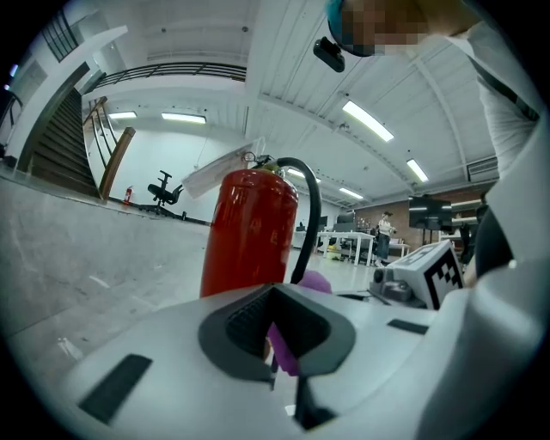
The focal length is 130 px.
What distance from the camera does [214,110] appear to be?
228.8cm

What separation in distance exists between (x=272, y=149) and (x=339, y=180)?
2.838m

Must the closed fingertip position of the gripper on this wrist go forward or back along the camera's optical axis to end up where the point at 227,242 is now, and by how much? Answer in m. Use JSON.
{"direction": "forward", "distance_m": 0.038}

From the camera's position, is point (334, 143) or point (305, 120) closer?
point (305, 120)

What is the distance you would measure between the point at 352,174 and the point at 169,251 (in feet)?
16.271

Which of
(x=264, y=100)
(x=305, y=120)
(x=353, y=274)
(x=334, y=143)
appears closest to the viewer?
(x=353, y=274)

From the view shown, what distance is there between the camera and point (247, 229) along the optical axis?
0.486 ft

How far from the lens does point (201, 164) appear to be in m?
2.670

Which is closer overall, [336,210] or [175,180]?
[175,180]

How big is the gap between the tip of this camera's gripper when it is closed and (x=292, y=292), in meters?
0.033

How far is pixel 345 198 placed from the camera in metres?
5.472

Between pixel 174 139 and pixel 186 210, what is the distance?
1.946m

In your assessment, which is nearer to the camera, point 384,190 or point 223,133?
point 223,133

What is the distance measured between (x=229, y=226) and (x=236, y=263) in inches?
1.75

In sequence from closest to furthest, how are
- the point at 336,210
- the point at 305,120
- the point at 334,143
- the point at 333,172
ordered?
the point at 305,120, the point at 334,143, the point at 333,172, the point at 336,210

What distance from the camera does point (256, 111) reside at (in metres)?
2.295

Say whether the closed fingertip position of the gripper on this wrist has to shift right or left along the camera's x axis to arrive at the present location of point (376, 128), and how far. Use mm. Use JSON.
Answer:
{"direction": "right", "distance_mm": 1790}

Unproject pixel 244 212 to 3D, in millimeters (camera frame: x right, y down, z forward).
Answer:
(-34, -9, 150)

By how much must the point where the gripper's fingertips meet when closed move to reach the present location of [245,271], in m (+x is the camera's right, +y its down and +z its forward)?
(-0.041, 0.007, 0.033)

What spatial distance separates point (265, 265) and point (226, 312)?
8.3 centimetres

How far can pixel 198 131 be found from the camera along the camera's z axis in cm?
267.8

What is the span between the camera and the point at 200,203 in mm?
2611

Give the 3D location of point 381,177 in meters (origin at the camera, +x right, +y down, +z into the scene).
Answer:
(3.578, -1.434, 3.467)

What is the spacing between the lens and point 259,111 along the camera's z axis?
2.293 m

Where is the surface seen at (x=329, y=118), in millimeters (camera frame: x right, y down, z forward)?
(1146, -2094, 2120)

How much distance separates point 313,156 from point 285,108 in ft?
6.169

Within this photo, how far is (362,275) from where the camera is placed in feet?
4.849
